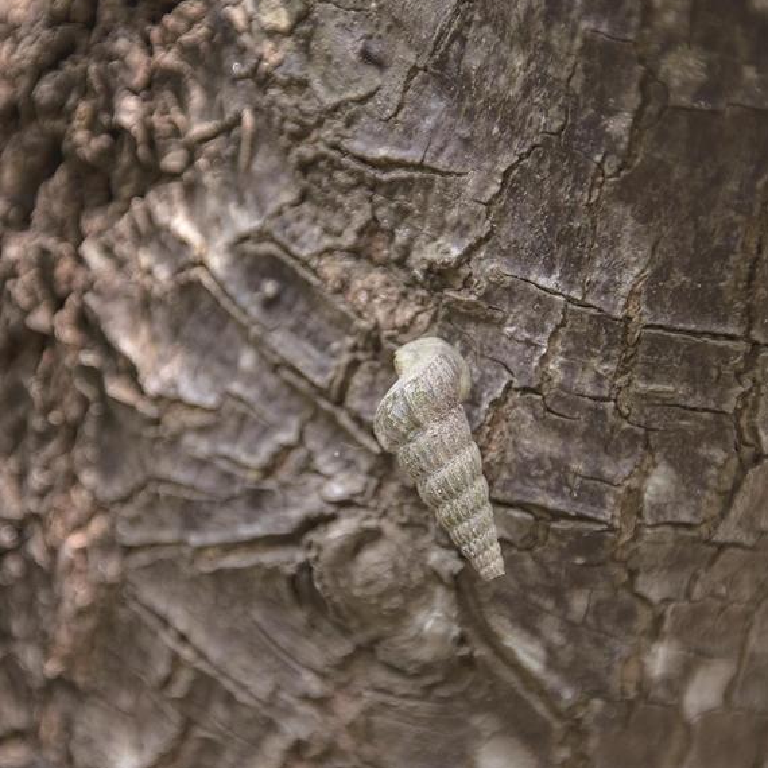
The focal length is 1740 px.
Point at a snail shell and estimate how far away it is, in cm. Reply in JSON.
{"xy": [439, 448], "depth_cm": 18.9}
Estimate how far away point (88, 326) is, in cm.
21.9
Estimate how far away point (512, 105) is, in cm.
18.8
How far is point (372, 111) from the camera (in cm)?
19.6
